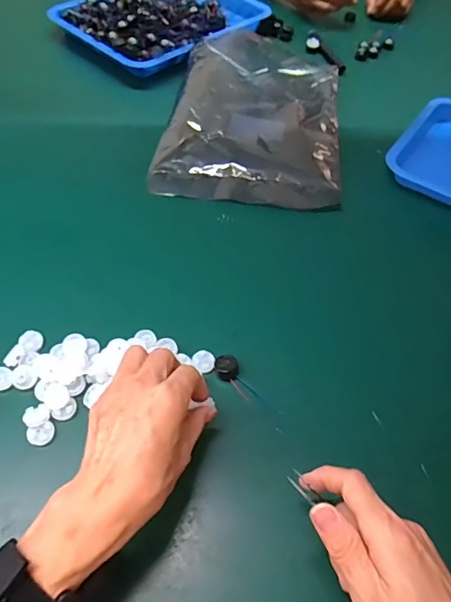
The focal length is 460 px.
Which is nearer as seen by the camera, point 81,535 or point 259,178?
point 81,535

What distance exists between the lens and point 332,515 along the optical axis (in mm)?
295

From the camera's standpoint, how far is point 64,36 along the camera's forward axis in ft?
2.794

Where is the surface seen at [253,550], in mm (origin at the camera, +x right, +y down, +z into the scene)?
(21, 186, 346)

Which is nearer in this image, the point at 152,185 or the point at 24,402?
the point at 24,402

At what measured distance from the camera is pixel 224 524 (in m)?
0.356

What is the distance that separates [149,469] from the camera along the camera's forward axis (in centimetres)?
28.7

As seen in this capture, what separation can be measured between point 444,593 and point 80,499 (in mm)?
215

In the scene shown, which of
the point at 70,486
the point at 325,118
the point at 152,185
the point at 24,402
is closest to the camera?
the point at 70,486

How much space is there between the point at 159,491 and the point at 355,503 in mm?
124

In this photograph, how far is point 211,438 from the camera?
39.7cm

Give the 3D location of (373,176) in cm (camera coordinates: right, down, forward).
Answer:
(19.9, -16.7, 62.6)

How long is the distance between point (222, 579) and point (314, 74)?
728 mm

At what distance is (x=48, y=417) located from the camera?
39.4 cm

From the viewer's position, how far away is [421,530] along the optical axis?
28.8cm

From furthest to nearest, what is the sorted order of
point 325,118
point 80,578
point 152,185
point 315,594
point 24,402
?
1. point 325,118
2. point 152,185
3. point 24,402
4. point 315,594
5. point 80,578

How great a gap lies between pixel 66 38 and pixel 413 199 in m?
0.687

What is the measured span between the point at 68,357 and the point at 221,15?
0.719m

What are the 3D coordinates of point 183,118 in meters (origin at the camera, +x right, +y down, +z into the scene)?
(-0.060, -0.260, 0.661)

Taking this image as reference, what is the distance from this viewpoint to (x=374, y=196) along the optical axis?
1.957 feet

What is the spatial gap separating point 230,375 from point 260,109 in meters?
0.440

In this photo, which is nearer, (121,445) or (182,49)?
(121,445)

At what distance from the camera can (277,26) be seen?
0.879 m
